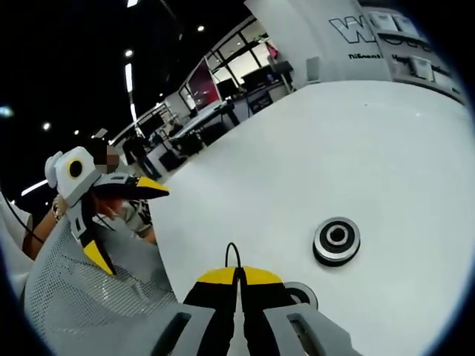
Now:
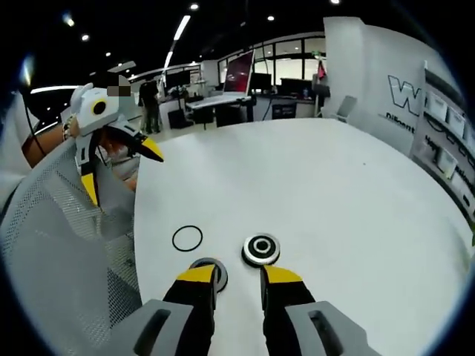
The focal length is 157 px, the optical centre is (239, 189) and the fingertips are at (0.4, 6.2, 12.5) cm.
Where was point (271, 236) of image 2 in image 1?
[342, 219]
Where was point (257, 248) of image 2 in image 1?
[334, 241]
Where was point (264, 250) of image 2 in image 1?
[342, 239]
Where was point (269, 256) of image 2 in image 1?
[351, 246]
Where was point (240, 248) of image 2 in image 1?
[310, 249]
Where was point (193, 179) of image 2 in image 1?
[211, 201]
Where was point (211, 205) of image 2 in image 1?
[247, 217]
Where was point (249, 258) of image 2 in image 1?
[327, 257]
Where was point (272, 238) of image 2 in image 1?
[344, 220]
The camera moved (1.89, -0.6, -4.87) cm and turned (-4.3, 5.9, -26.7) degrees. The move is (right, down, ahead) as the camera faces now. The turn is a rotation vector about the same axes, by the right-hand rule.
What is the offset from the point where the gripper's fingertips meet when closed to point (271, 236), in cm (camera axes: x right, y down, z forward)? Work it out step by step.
Match in image 1: (342, 219)
Lens distortion: too large to triangulate
Estimated depth ~ 17.6 cm
Right of the camera ~ 3.7 cm
Down from the camera ~ 5.6 cm
From the fingertips = (right, down, depth) - fingertips = (3.7, 5.6, 17.6) - (0.4, 6.2, 12.5) = (3.3, -0.6, 5.1) cm
If I closed now, would that point be between the fingertips? no
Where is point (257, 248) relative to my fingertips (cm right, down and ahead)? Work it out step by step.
Match in image 1: (334, 241)
Lens distortion: too large to triangulate
Estimated depth ~ 16.4 cm
Right of the camera ~ 2.0 cm
Down from the camera ~ 6.6 cm
From the fingertips = (right, down, depth) - fingertips = (2.0, 6.6, 16.4) - (0.4, 6.2, 12.5) = (1.6, 0.4, 3.9) cm
If I closed now, would that point be between the fingertips? no
